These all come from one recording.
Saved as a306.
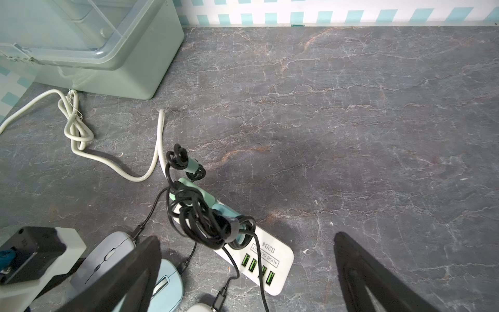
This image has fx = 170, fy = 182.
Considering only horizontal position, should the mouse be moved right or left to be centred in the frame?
right

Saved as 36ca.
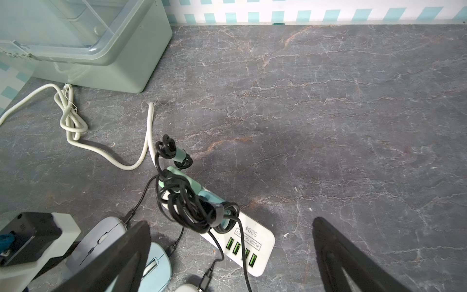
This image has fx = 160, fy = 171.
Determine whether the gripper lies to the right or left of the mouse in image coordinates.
right

